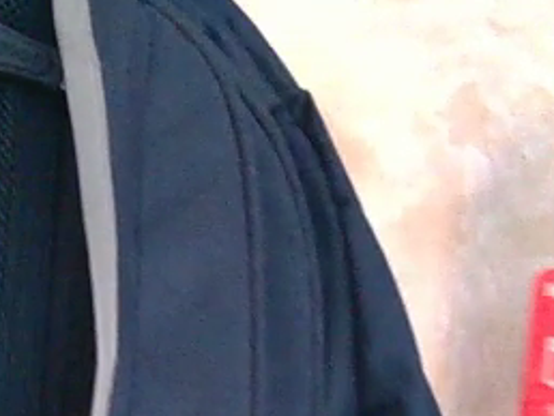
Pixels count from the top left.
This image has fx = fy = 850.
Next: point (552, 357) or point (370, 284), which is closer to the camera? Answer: point (370, 284)
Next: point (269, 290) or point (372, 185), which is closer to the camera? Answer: point (269, 290)
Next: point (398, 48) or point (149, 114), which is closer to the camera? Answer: point (149, 114)
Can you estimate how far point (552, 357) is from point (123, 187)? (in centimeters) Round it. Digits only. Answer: 20
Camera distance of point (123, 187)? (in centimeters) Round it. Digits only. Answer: 20
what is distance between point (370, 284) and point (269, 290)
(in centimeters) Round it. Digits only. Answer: 4
